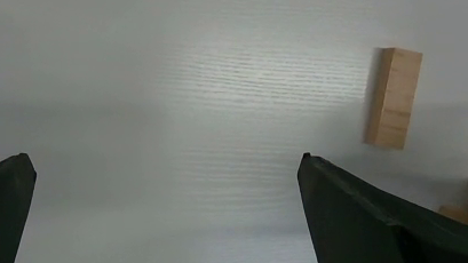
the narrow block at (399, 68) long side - 7.5 cm
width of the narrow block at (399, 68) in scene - 2.8 cm
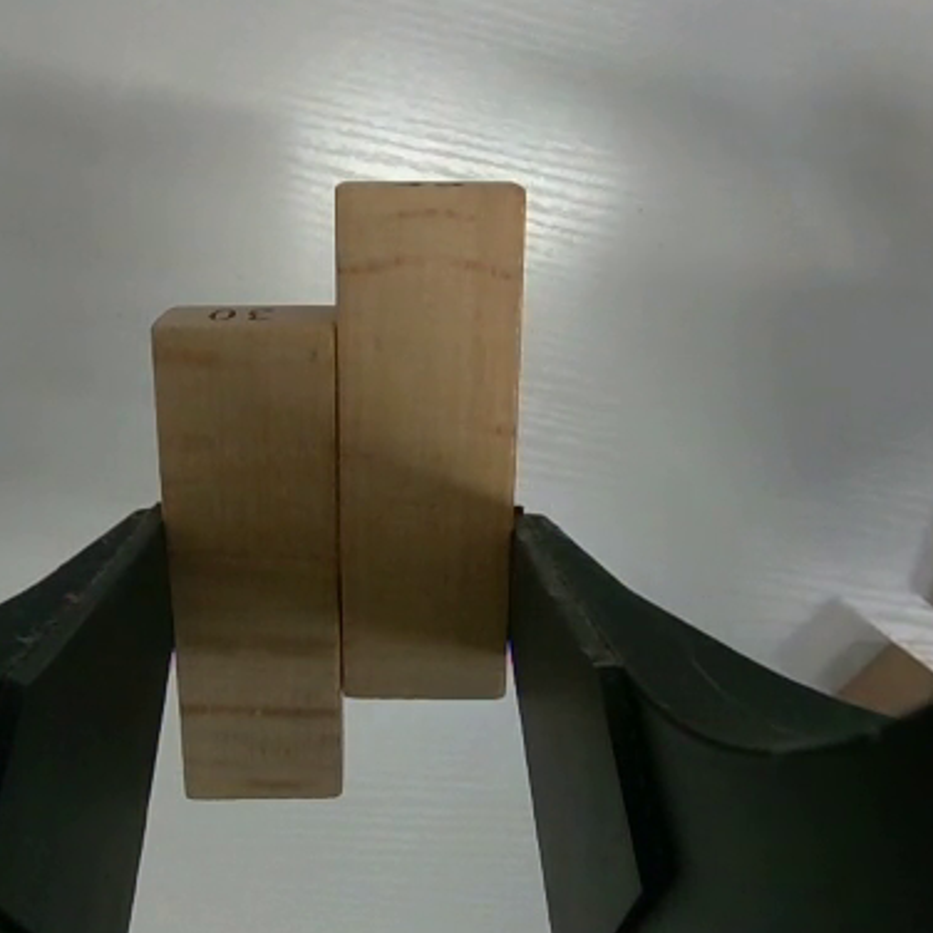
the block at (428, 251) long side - 7.6 cm
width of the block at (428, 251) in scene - 2.4 cm
